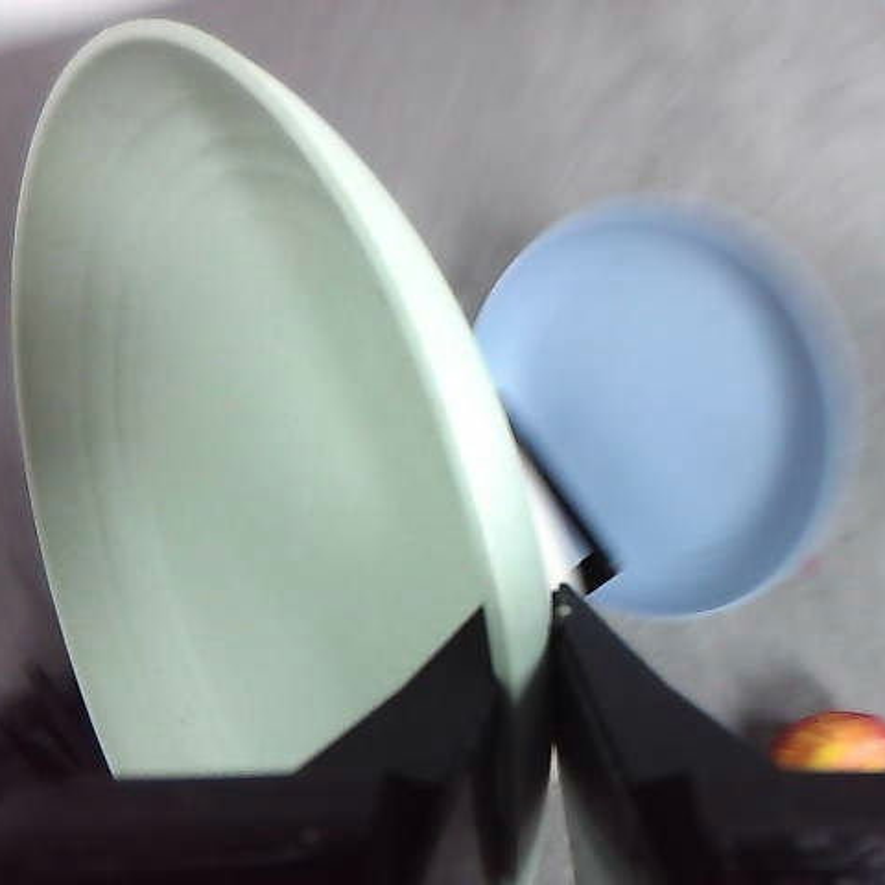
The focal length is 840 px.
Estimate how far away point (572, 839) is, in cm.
10.4
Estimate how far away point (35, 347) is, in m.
0.21
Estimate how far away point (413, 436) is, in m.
0.15
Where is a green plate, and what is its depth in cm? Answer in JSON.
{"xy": [281, 502], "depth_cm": 18.3}
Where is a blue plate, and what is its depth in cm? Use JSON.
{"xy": [670, 360], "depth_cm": 40.2}
